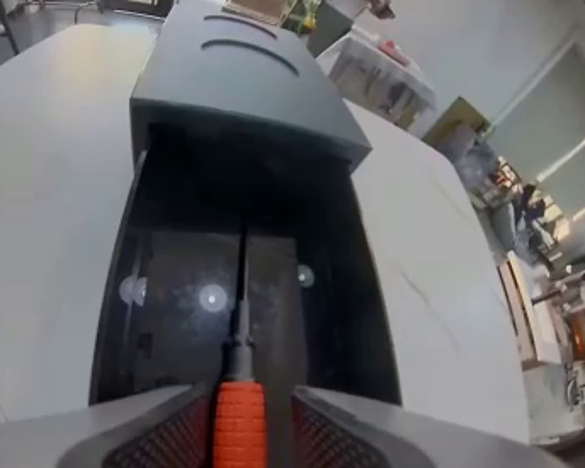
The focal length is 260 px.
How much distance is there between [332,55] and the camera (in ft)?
4.198

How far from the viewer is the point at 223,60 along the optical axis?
18.4 cm

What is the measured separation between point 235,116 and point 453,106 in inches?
147.91

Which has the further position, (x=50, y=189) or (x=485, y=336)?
(x=485, y=336)

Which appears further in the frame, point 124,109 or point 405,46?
point 405,46

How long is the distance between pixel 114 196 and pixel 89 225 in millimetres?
30

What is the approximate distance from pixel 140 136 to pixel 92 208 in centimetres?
6.6

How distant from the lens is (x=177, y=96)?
0.134m

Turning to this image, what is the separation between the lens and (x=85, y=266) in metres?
0.129

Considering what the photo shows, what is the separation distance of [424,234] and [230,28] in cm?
32.7

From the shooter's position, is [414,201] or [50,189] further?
[414,201]

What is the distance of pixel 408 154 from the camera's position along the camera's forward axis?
0.411 metres

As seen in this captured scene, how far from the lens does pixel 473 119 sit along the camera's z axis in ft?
9.625

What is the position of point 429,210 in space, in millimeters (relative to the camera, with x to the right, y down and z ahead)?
(190, -35, 343)

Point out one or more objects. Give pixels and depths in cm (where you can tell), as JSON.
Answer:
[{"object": "black open container", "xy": [335, 319]}, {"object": "screwdriver", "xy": [237, 445]}, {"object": "grey-green lid", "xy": [233, 97], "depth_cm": 15.5}]

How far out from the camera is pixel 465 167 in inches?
118.31

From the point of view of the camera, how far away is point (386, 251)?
260mm

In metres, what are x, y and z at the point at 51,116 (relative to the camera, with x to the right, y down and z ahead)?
(-0.225, -0.121, 0.173)
